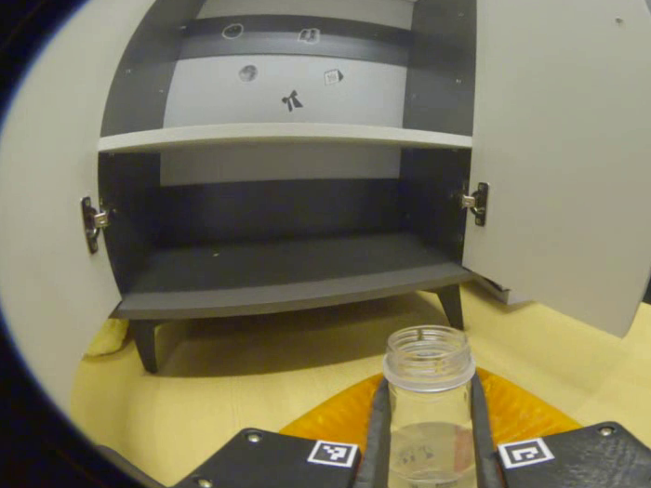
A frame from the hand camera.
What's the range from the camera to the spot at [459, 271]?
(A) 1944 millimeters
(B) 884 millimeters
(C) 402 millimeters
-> C
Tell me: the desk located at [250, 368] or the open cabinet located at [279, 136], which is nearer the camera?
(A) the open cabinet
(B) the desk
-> A
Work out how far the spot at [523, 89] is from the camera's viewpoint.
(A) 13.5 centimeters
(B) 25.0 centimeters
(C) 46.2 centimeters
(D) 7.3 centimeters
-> B
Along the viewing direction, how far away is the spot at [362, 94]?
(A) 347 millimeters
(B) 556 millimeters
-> B
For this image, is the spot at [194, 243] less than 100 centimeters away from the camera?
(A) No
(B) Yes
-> B
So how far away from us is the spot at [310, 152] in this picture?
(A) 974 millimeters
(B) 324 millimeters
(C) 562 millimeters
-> C
